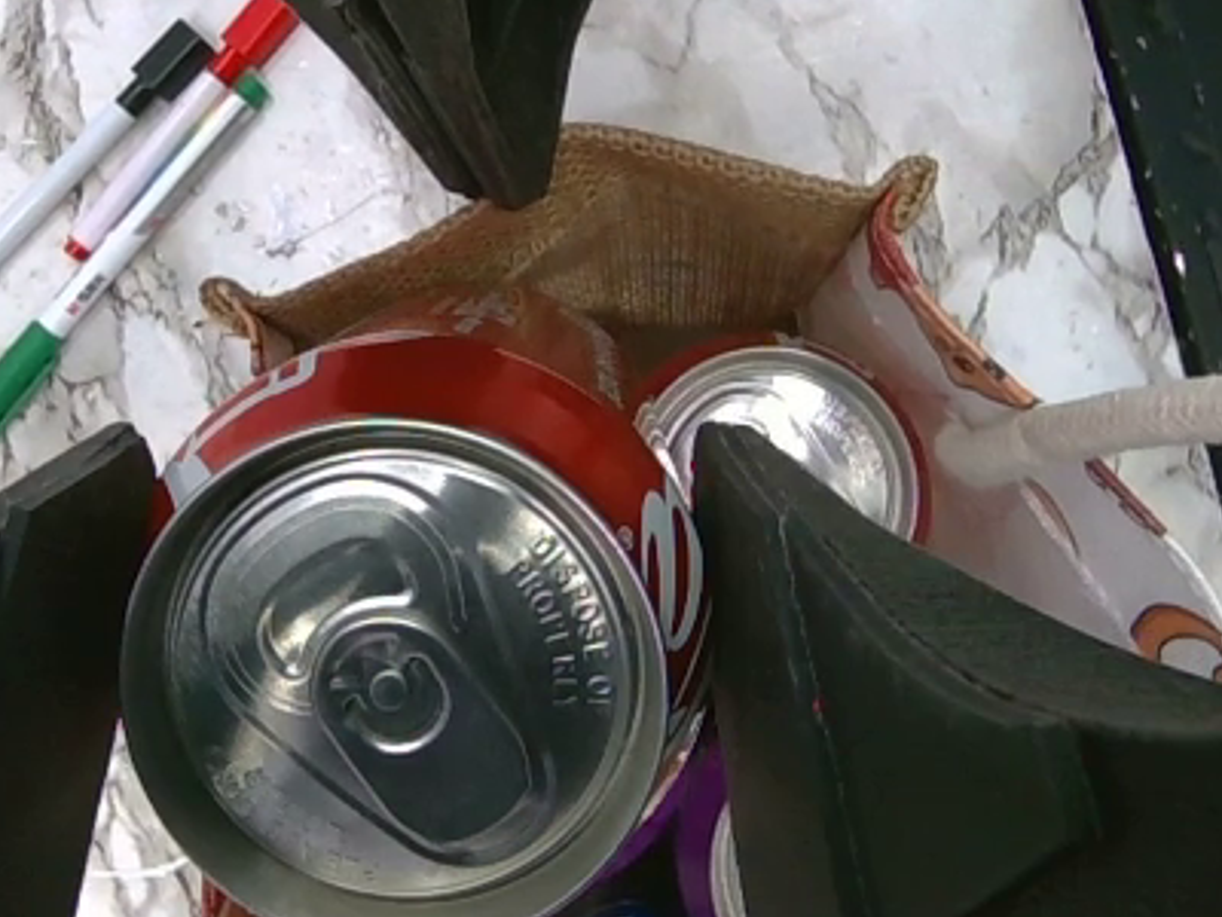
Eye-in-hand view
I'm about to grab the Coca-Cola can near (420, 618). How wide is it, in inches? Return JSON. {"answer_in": 2.4}
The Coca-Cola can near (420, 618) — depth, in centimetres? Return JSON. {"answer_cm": 11.4}
